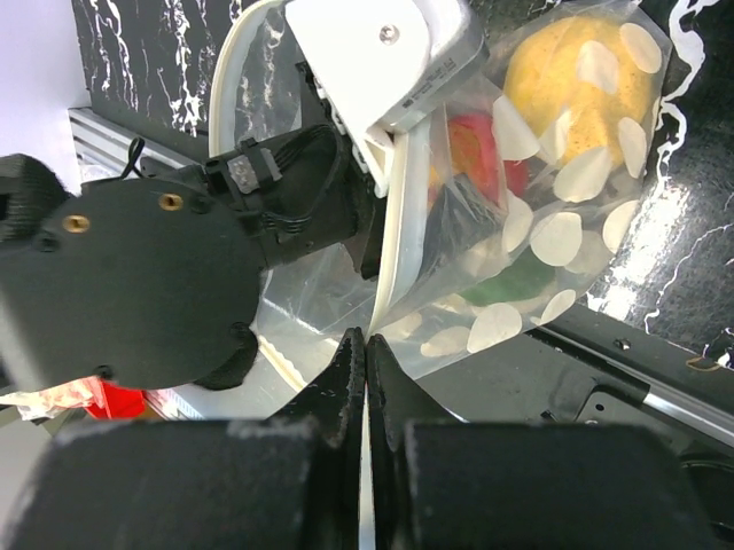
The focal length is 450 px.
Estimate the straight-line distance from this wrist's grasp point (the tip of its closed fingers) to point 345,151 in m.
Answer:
0.076

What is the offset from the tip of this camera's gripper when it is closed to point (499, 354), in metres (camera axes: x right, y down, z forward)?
(0.112, 0.045, 0.239)

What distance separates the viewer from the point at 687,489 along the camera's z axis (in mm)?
32

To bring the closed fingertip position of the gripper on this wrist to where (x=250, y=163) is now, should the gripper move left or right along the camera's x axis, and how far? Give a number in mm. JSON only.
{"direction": "left", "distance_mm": 46}

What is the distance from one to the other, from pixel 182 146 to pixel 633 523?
2.026ft

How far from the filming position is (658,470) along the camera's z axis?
0.032 meters

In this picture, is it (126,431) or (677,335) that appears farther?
(677,335)

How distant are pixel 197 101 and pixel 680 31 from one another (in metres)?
0.459

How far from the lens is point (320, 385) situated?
0.097 metres

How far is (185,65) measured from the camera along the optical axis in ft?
1.646

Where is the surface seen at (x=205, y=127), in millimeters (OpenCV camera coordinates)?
(-192, -176, 518)

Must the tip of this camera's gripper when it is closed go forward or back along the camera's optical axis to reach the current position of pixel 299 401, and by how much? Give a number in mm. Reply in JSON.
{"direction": "back", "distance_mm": 60}

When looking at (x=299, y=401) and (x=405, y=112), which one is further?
(x=405, y=112)

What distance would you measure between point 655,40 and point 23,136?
811mm

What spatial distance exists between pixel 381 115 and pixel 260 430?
0.104 metres

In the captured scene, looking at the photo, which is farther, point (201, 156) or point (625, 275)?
point (201, 156)

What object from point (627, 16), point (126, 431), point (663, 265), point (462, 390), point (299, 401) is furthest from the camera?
point (462, 390)

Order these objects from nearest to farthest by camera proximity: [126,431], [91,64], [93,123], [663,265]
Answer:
1. [126,431]
2. [663,265]
3. [91,64]
4. [93,123]

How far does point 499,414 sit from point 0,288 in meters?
0.380

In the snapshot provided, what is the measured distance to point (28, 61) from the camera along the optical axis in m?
0.635

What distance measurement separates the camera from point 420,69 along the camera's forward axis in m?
0.117

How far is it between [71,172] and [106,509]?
2.920ft

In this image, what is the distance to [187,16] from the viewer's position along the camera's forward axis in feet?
1.546

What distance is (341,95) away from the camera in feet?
0.408

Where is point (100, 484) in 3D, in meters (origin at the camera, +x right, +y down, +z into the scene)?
(-0.019, 0.014, 0.031)

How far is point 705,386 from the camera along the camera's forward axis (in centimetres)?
31.0

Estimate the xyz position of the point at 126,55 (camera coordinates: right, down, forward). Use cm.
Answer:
(-30.9, -28.3, 56.0)
